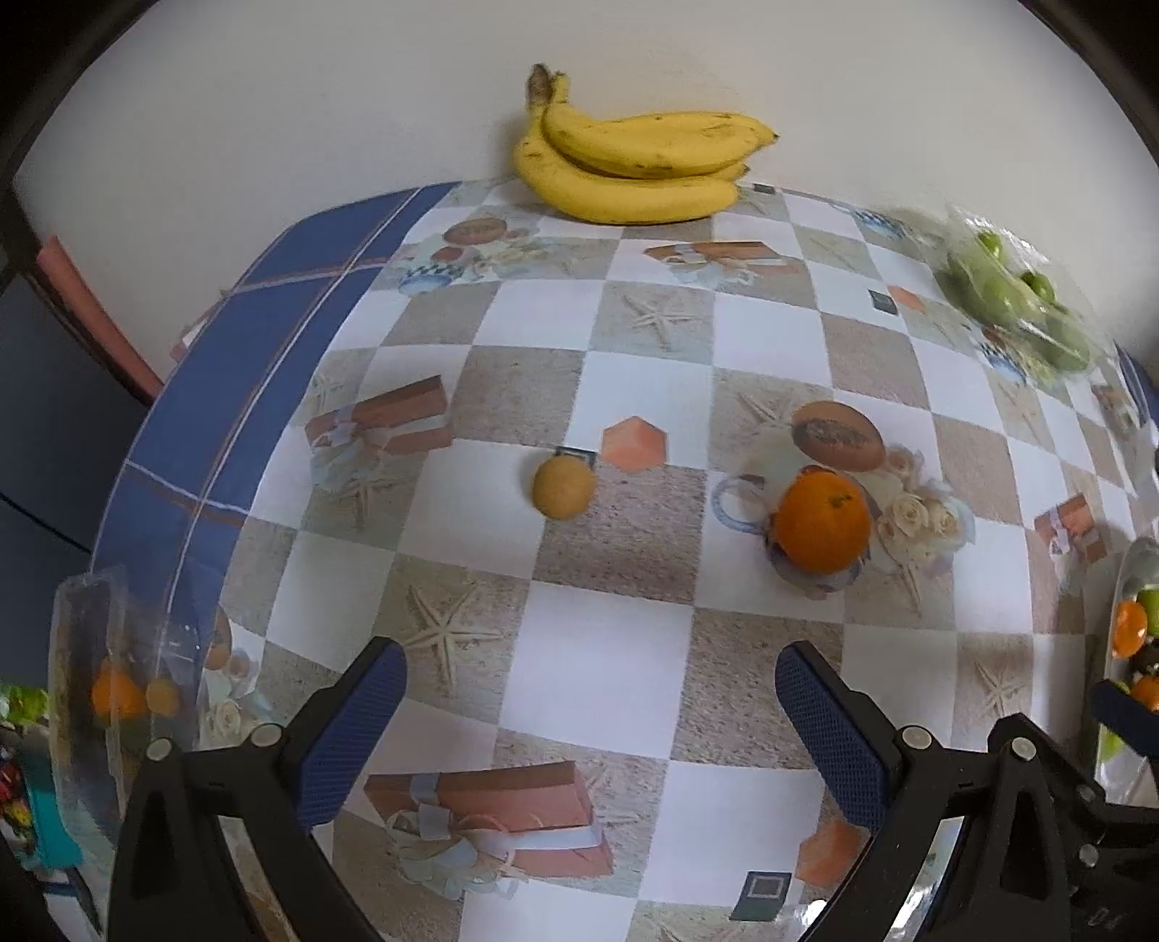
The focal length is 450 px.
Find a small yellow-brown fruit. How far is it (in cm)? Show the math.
Pixel: (565, 482)
Endpoints: (555, 519), (571, 455)
Size in the image = sqrt((571 - 555)^2 + (519 - 455)^2) = 66 px
True size ≈ 2.6 cm
Depth = focal length * true size / size in the image = 450 * 2.6 / 66 = 17.7 cm
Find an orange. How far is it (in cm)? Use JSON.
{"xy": [823, 521], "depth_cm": 14.8}
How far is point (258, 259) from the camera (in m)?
0.363
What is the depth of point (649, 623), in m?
0.169
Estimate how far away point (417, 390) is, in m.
0.228
